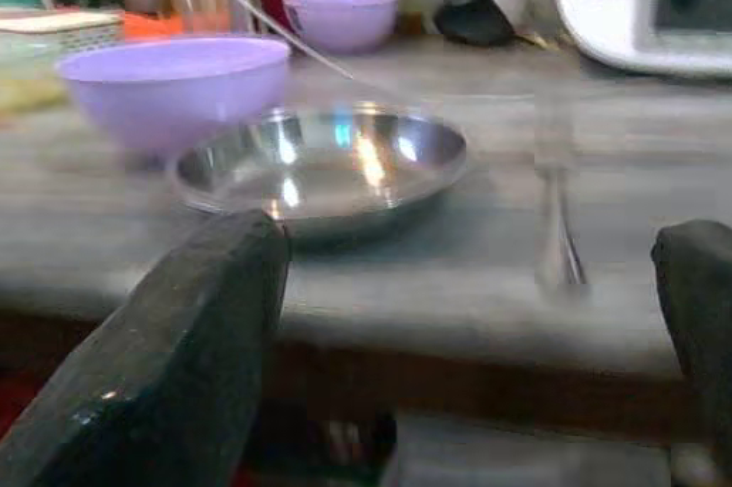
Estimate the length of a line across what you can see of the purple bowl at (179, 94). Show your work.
Actual size ~ 12.1 cm
Opposite edges: (81, 108), (284, 81)
Apparent size = sqrt((284 - 81)**2 + (108 - 81)**2) = 205 px
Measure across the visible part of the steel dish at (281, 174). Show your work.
Actual size ~ 14.0 cm
Opposite edges: (173, 182), (465, 162)
Apparent size = sqrt((465 - 173)**2 + (182 - 162)**2) = 293 px
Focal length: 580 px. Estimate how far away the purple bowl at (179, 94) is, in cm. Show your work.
Distance from the camera = focal length * actual size / apparent size = 580 * 12.1 / 205 = 34.2 cm
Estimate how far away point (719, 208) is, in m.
0.302
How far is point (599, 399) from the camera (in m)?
0.225
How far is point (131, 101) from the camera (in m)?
0.324
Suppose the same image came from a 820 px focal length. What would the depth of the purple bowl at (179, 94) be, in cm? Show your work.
Distance from the camera = focal length * actual size / apparent size = 820 * 12.1 / 205 = 48.4 cm
